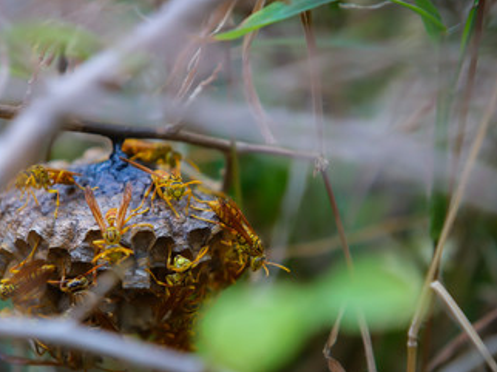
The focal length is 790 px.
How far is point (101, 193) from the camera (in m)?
0.20
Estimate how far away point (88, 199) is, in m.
0.20
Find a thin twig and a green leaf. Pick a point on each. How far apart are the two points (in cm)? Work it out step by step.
Thin twig: pixel (14, 110), depth: about 19.3 cm
Green leaf: pixel (311, 3), depth: about 19.3 cm
Gap in the image plane: about 7.7 cm
Depth gap = 19.3 - 19.3 = 0.0 cm
Total distance = sqrt(gap in the image plane^2 + depth gap^2) = sqrt(7.7^2 + 0.0^2) = 7.7 cm
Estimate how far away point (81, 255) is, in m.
0.20
